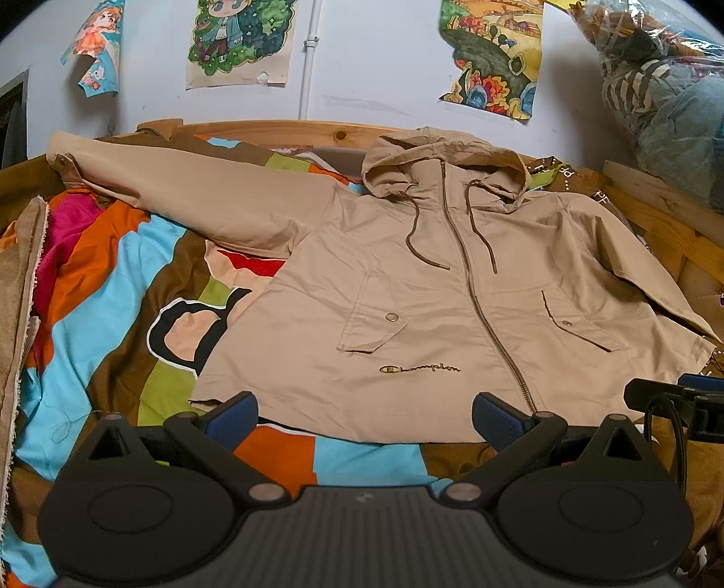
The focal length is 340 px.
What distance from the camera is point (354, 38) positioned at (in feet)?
1.855

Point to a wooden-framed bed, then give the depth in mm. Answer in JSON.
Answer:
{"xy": [281, 131], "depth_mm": 628}

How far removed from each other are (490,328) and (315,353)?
0.715 feet

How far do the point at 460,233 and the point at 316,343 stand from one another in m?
0.356

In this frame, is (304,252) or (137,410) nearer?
(137,410)

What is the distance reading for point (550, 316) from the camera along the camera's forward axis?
432 mm

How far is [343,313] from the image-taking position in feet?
1.159

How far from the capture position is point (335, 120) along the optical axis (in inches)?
26.77

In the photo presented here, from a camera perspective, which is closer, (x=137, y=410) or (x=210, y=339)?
(x=137, y=410)

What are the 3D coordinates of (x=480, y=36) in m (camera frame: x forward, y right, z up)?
(0.551, 0.262, 0.643)

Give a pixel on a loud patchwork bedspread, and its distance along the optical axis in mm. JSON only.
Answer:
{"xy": [113, 290], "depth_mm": 270}

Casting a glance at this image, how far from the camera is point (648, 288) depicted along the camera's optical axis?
1.275 ft

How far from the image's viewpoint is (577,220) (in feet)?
1.642

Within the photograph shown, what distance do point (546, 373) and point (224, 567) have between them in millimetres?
356

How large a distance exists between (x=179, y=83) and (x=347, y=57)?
0.415 metres

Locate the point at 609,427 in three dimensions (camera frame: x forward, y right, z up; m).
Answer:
(0.076, 0.071, -0.033)

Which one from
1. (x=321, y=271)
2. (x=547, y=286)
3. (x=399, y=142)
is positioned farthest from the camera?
(x=399, y=142)

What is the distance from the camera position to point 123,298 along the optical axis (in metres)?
0.271

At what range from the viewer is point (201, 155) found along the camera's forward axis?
460mm

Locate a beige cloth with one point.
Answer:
(21, 272)
